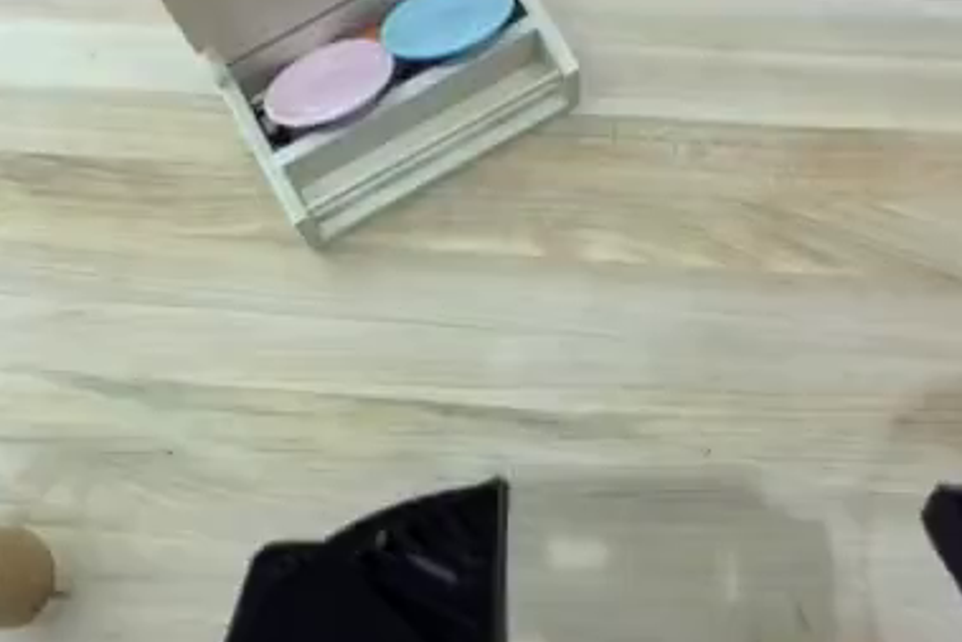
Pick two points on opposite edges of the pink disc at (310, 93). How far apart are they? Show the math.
Real size ≈ 8.1 cm
Endpoints: (264, 117), (389, 55)
Size in the image = sqrt((389 - 264)^2 + (117 - 55)^2) = 140 px
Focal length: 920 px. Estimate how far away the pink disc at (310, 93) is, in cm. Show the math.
Distance = focal length * real size / size in the image = 920 * 8.1 / 140 = 53.2 cm
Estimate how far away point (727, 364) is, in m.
0.531
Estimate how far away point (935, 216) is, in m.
0.536
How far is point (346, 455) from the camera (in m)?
0.539
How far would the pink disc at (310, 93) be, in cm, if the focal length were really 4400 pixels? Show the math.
Distance = focal length * real size / size in the image = 4400 * 8.1 / 140 = 254.6 cm
